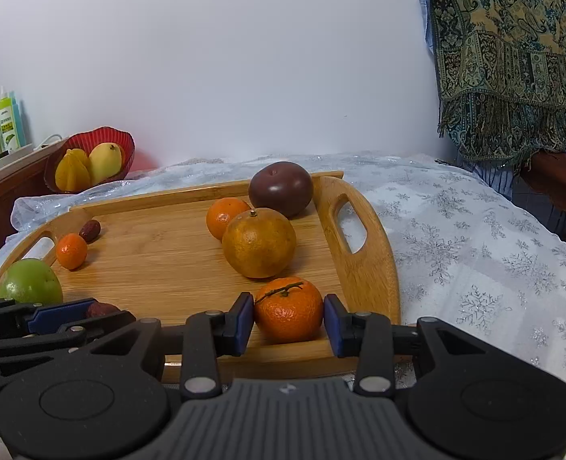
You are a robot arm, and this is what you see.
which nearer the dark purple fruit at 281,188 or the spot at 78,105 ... the dark purple fruit at 281,188
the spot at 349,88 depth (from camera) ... 59.1 cm
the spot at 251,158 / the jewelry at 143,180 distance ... not visible
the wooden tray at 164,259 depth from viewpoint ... 24.7 cm
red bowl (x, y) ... 100,137
